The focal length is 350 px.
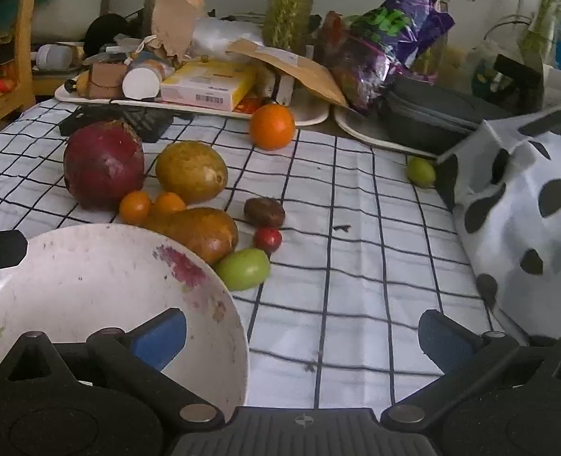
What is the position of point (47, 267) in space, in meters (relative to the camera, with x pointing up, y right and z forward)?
(-0.028, -0.166, 0.212)

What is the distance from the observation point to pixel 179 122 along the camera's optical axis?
428 millimetres

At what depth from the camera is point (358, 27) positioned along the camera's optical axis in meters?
0.427

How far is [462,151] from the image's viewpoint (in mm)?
361

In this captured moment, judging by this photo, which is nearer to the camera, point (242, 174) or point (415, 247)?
point (415, 247)

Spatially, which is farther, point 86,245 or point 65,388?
point 86,245

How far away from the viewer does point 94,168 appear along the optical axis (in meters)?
0.252

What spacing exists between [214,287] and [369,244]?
145mm

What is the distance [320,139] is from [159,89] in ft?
0.753

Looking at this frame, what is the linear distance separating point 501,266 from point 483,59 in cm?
39.3

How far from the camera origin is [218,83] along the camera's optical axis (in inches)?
17.62

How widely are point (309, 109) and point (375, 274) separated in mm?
288

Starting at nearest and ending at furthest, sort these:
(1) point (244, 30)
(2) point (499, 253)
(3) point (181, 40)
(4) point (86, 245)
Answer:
(4) point (86, 245)
(2) point (499, 253)
(3) point (181, 40)
(1) point (244, 30)

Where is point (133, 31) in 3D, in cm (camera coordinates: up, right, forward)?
(46.7, -36.1, 70.9)

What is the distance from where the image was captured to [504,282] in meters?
0.257

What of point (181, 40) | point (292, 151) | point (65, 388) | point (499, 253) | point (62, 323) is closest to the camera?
point (65, 388)

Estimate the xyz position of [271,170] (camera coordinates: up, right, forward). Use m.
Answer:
(0.059, -0.010, 0.363)

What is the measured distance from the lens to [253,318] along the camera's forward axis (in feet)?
0.748

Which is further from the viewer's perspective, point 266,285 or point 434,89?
point 434,89

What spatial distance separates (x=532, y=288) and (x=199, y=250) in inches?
10.30

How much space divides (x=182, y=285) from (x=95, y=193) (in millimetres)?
116

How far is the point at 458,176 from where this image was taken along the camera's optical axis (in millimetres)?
360

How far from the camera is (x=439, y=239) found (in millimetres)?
310
